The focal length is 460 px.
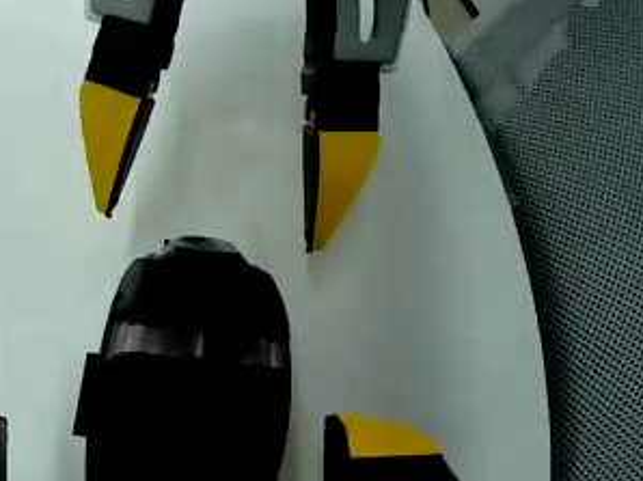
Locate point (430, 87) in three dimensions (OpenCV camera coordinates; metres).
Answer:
(0.079, -0.101, 0.295)

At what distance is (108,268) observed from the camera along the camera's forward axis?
168 millimetres

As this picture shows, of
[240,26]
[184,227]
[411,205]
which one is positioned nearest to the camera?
[184,227]

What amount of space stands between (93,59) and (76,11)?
0.17 metres

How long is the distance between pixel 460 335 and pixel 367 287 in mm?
54

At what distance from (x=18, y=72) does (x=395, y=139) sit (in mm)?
219

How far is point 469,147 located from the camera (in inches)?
10.87

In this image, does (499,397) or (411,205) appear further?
(411,205)

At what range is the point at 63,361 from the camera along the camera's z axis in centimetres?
14.5

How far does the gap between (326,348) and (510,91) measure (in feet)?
0.76

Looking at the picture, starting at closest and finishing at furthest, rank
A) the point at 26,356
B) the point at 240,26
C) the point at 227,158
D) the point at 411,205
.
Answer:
the point at 26,356, the point at 227,158, the point at 411,205, the point at 240,26

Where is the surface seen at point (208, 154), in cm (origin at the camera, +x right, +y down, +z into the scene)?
(-5.4, -4.1, 21.0)

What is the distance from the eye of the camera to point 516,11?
28.7 centimetres

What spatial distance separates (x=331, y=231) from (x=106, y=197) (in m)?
0.08

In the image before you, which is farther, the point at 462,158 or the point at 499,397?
the point at 462,158

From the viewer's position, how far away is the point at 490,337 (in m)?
0.22

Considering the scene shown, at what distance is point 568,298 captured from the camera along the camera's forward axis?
25.1 cm

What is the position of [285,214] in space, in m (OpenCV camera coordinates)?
(-0.016, -0.012, 0.208)

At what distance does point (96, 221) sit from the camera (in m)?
0.17

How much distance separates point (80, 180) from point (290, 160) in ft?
0.33

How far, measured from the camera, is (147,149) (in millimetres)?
200

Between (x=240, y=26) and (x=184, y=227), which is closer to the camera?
(x=184, y=227)

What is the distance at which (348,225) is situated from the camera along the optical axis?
0.22m
